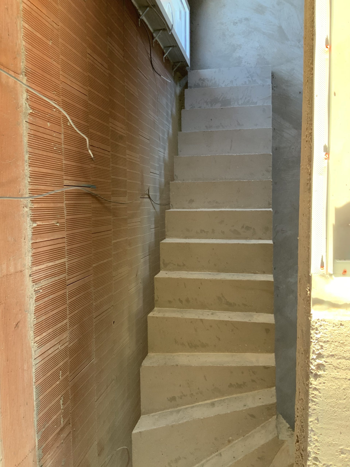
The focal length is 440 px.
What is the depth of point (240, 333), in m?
2.96
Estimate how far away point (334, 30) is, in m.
1.63
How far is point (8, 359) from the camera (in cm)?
180.9
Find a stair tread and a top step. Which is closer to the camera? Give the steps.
Stair tread: pixel (206, 408), depth ≈ 281.8 cm
Top step: pixel (229, 77), depth ≈ 410.5 cm
Compare the depths: 281.8 < 410.5
Answer: stair tread
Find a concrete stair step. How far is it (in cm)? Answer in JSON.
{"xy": [201, 378], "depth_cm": 288.3}
